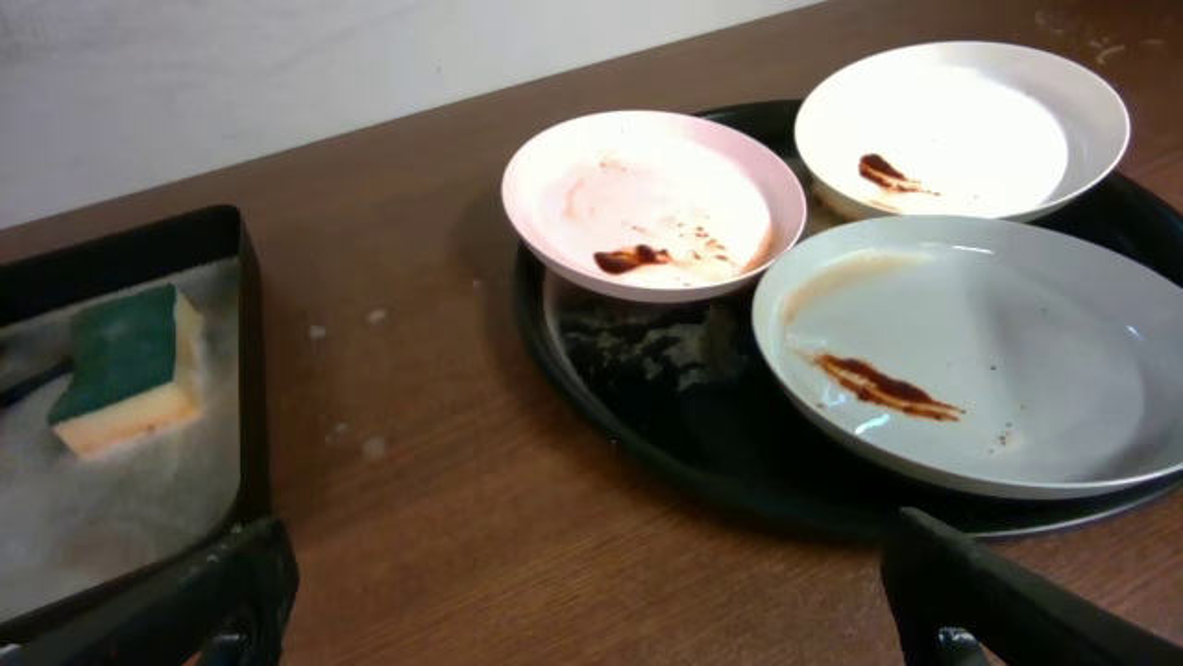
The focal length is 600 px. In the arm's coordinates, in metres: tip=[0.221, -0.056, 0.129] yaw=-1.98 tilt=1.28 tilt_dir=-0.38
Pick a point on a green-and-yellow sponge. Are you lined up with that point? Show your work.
Green-and-yellow sponge: pixel (126, 363)
Where the gripper would land if it went straight down: below the image
Gap right in the image ~ -0.250 m
Gap up in the image ~ 0.165 m
Image right, in the arm's axes = (cos(yaw), sin(yaw)) = (cos(-1.98), sin(-1.98)) = (-0.398, -0.917)
Image up, in the arm's axes = (-sin(yaw), cos(yaw)) = (0.917, -0.398)
Move = gap right * image right + gap up * image up = -0.250 * (-0.398, -0.917) + 0.165 * (0.917, -0.398) = (0.251, 0.164) m
Goal = tip + move = (0.221, -0.056) + (0.251, 0.164) = (0.472, 0.108) m
Length of the move = sqrt(0.251**2 + 0.164**2) = 0.300 m
Lined up (within 0.02 m)? 0.300 >= 0.02, so no
